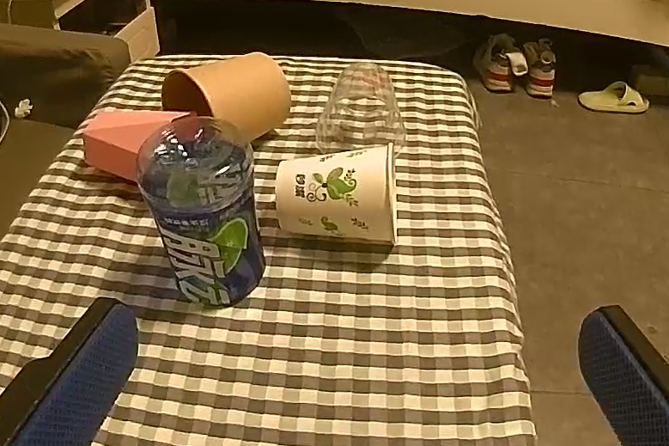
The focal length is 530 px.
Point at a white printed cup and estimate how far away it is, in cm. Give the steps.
Pixel: (340, 192)
Edges: (276, 201), (394, 193)
Span in pixels = sqrt((394 - 276)^2 + (201 - 193)^2) = 118 px
Real span ≈ 8.2 cm
Distance from the camera = focal length * real span / span in pixels = 530 * 8.2 / 118 = 36.8 cm
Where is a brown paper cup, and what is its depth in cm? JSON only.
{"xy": [244, 92], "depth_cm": 43.2}
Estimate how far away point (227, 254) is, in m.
0.309
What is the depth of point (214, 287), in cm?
32.5
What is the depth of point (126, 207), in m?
0.406
